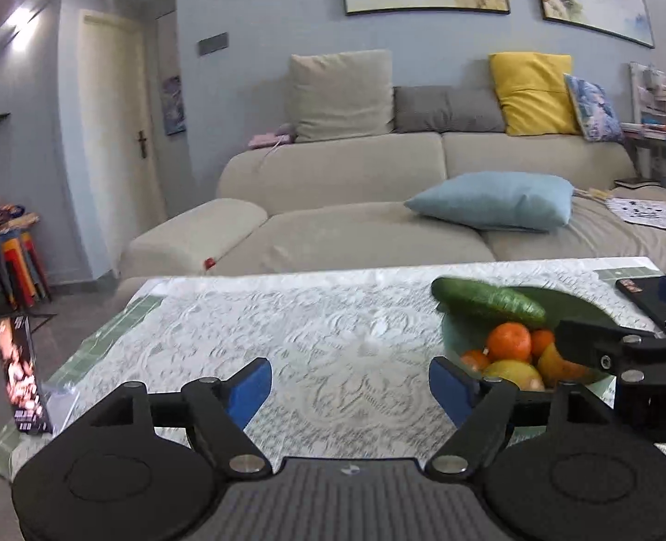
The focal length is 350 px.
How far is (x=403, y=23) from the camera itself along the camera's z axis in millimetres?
1271

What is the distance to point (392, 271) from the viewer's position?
2.195 ft

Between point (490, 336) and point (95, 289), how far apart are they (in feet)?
8.25

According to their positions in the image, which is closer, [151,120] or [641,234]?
[641,234]

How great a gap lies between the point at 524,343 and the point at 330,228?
0.73 meters

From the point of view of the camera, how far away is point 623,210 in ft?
2.77

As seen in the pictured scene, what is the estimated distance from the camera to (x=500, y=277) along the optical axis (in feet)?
1.91

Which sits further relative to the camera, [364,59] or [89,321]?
[89,321]

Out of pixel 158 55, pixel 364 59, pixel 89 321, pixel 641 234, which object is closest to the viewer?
pixel 641 234

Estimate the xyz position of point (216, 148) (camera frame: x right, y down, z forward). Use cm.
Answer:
(-59.1, -61.7, 161.2)

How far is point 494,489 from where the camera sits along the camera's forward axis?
0.04 metres

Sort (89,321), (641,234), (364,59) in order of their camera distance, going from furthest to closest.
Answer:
(89,321)
(364,59)
(641,234)

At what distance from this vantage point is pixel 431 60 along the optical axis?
1319 mm

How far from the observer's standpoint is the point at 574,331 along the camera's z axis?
0.366ft

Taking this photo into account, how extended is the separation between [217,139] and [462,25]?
1.32m

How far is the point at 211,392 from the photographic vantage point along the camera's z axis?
3.82 inches

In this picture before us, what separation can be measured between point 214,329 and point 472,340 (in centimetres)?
39.6

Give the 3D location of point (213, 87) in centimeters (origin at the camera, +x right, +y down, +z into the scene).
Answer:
(-61.1, -92.7, 150.2)

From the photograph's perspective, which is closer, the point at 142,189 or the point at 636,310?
the point at 636,310

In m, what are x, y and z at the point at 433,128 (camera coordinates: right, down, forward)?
(0.416, -0.601, 1.323)

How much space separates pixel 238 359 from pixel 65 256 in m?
2.39

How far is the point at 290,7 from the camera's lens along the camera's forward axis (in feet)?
4.28

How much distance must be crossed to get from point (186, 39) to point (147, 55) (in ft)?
4.88
